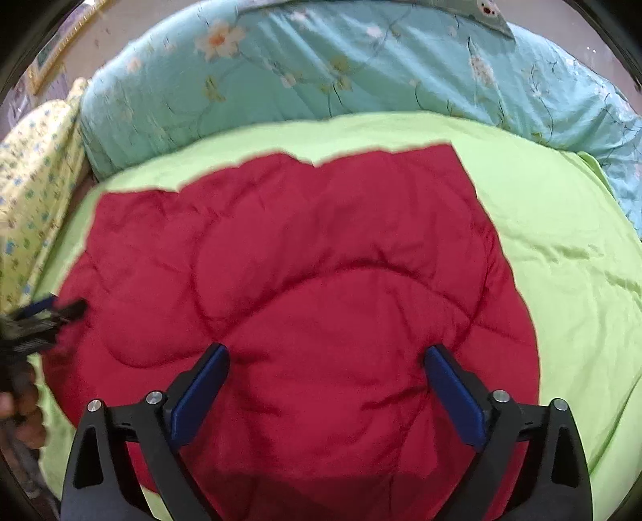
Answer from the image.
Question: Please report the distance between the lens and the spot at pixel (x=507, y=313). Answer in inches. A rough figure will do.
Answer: Roughly 4 inches.

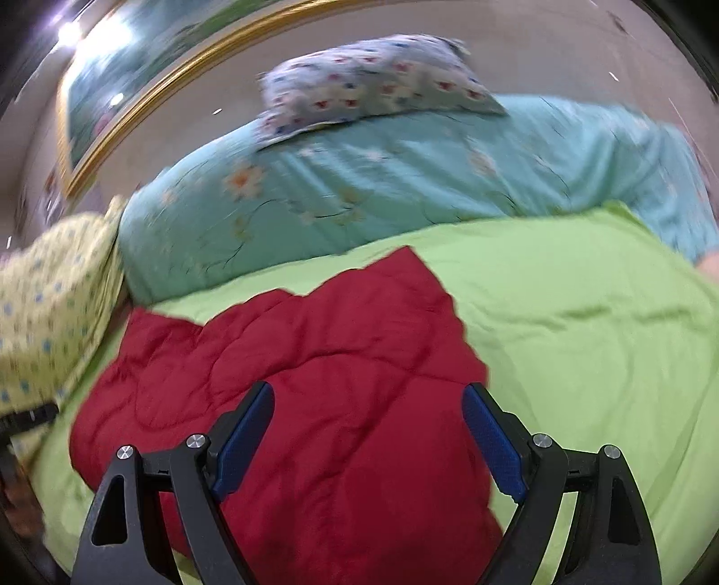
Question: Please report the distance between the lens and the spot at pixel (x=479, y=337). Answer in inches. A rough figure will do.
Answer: Roughly 12 inches.

